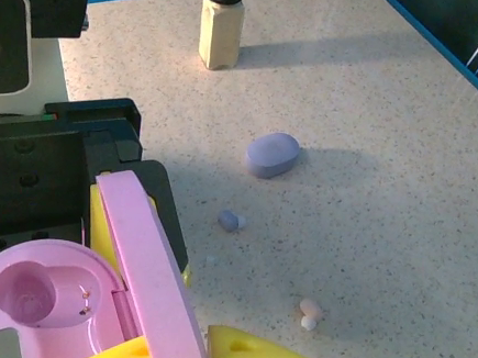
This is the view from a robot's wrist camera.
Cropping away the upper part of the picture bit by bit, which of the pale earbud near x=310, y=313 or the purple earbud near x=229, y=220 is the last to remain?
(a) the purple earbud
(b) the pale earbud
(b)
Pushing the purple earbud near x=229, y=220 in a straight line until it touches the pale earbud near x=310, y=313: which way does the purple earbud near x=229, y=220 travel in the camera's view, left or right?
(a) left
(b) right
(b)
Treating the image as a 2D array with row 0 at the bottom, is the purple earbud near x=229, y=220 in a lower-numbered row than the pale earbud near x=310, y=313?
(a) no
(b) yes
(a)
